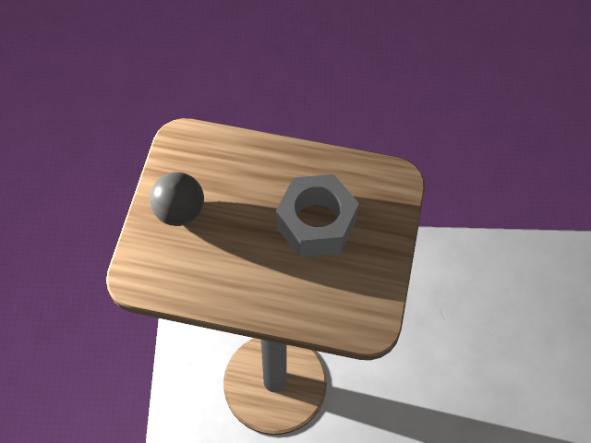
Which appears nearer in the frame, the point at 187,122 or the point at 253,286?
the point at 253,286

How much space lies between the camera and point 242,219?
0.48 meters

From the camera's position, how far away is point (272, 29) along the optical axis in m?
1.90

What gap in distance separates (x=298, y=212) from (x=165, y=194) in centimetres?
7.6

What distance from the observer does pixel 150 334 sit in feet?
5.13

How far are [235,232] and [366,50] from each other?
4.794 ft

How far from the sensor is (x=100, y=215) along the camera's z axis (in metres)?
1.68

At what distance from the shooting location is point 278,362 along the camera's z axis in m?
0.65

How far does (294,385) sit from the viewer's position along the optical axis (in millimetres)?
720

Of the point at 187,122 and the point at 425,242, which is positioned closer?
the point at 187,122

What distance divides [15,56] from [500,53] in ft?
3.44

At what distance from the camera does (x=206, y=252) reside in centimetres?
46.9

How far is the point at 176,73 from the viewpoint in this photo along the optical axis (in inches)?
72.41

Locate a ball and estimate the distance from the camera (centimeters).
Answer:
(176, 198), 45.3 centimeters

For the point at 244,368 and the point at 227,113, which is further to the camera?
the point at 227,113

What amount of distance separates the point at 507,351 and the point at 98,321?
993mm

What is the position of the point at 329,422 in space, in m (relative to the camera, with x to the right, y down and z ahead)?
(0.028, 0.166, 0.714)

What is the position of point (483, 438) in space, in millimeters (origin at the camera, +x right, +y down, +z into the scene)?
(154, 179, 709)
